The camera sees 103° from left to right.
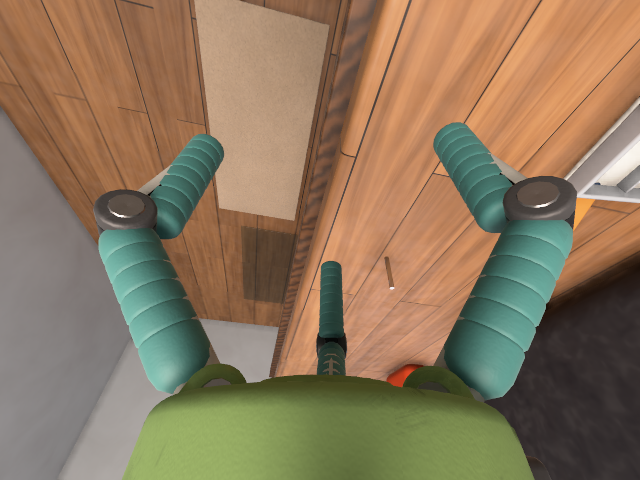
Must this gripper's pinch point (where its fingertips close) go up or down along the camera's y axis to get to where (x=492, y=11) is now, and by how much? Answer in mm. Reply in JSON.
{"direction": "up", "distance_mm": 218}

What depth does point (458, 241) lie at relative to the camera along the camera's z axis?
21.09 inches

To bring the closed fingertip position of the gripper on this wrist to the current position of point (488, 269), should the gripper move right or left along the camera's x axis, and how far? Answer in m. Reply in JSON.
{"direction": "right", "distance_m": 0.036}

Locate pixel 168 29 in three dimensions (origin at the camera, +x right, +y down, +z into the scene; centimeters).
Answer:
(-52.4, -72.8, 88.1)

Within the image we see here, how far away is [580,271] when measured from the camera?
0.600 m

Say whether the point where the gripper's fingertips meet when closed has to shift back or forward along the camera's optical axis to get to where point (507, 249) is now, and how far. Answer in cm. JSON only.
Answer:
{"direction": "back", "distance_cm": 6.8}

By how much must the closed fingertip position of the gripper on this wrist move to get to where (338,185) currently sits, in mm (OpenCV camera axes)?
(28, -72, 311)

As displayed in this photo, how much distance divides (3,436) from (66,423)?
1.640ft

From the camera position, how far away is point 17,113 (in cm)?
111.4

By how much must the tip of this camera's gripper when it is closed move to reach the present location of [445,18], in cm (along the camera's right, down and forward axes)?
(13.0, -21.5, 14.5)

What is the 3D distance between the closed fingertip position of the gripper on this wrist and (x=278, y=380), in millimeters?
90

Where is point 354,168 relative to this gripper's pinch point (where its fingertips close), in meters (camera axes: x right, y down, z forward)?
(0.052, -0.094, 0.285)

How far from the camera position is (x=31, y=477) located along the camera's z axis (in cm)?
154.9

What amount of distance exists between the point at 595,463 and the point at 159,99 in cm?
170.1

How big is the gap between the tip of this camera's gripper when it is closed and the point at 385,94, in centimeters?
27.4

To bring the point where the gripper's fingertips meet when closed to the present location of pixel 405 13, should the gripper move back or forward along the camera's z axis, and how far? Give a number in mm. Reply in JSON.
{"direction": "forward", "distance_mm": 143}

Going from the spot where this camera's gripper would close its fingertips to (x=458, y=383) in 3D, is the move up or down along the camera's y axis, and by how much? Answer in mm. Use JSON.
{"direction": "down", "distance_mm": 50}

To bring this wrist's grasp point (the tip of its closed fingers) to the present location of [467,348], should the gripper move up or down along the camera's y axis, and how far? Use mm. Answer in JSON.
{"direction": "down", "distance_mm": 44}

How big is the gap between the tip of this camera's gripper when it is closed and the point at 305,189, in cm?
127.2

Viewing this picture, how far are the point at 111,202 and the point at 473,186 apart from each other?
101mm
